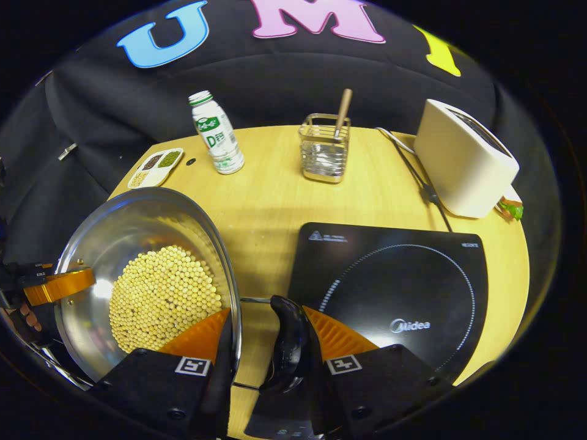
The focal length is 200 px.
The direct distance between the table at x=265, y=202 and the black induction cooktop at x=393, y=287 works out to 252 millimetres.
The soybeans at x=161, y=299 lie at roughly 156 millimetres from the camera.
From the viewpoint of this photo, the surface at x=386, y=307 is 172 millimetres away.
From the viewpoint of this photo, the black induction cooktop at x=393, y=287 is 184 millimetres away.
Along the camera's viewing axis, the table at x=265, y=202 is 339 millimetres out.
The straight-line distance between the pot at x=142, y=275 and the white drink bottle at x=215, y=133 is 289 millimetres.
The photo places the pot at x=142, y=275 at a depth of 174 millimetres.
